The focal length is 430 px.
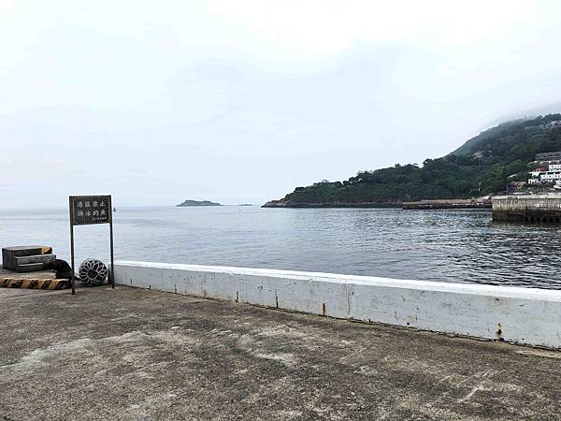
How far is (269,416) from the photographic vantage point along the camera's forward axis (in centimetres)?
305

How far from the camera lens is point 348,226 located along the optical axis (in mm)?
66375

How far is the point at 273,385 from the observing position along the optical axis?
3.56 m

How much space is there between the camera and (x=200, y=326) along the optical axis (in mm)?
5449

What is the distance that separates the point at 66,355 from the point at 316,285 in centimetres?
307

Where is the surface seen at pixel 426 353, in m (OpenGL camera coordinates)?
(1.43, -1.39, -4.20)

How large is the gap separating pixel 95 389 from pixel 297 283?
3.04m

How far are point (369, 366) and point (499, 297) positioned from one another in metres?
1.62

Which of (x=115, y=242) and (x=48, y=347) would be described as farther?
(x=115, y=242)

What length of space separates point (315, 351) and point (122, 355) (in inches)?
77.4

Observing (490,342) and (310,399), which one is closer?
(310,399)

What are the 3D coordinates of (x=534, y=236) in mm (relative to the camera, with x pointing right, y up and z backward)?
(24202, -2451, -41000)

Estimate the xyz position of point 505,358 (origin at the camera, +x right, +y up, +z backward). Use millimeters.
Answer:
(2082, -1372, -3982)

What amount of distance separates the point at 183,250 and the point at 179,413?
38.3 m

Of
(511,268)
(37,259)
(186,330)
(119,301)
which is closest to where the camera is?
(186,330)

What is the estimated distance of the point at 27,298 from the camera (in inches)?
305

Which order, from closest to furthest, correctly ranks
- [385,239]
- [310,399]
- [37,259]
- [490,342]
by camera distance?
1. [310,399]
2. [490,342]
3. [37,259]
4. [385,239]

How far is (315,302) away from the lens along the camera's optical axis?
19.1 ft

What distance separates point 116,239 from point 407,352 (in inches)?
2110

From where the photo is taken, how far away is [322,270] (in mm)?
25172

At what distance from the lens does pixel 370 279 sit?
5.54 metres

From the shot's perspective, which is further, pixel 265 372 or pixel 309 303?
pixel 309 303

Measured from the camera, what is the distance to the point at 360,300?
542cm
